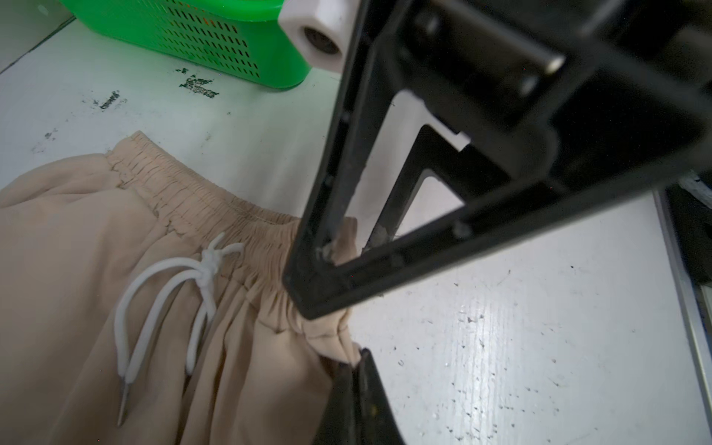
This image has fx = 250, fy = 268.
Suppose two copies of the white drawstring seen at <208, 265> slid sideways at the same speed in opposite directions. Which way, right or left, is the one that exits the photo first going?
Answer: Left
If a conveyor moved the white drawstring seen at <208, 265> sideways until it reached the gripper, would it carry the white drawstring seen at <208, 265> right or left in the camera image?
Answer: Right
